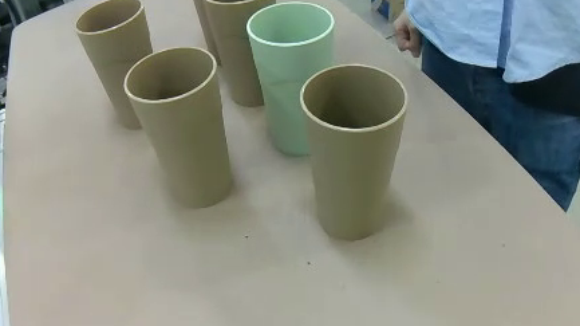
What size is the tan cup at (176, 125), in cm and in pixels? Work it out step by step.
Actual size ≈ 16.9 cm
Opposite edges: (166, 50), (188, 206)
Apparent size = sqrt((188 - 166)^2 + (206 - 50)^2) = 158 px
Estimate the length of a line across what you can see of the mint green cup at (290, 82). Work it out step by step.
Actual size ≈ 17.4 cm
Opposite edges: (290, 3), (290, 154)
Apparent size = 154 - 3 = 151 px
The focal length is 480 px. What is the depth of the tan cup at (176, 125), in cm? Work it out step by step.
Distance = focal length * actual size / apparent size = 480 * 16.9 / 158 = 51.3 cm
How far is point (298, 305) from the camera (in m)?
0.444
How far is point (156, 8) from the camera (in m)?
0.850
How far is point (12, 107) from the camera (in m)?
0.697
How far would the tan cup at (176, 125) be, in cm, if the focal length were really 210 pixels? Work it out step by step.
Distance = focal length * actual size / apparent size = 210 * 16.9 / 158 = 22.5 cm
